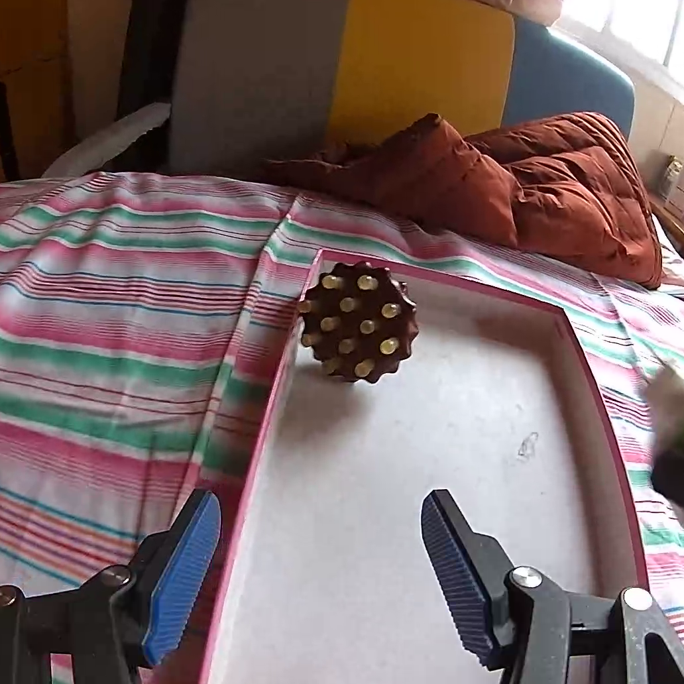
Query: Looking at the picture, what's the actual width of the dark brown scalloped massage brush in inches? Number only.
Result: 2.3
Query: what is distance of the pink-rimmed white box to the camera
Measure in inches. Number only.
Result: 5.2
Query: camera to the brown quilt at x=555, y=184 distance pls
Measure in inches. Number only.
Result: 16.2
Query: The brown quilt at x=555, y=184 from the dark brown scalloped massage brush at x=360, y=316, distance in inches? Number only.
Result: 16.2
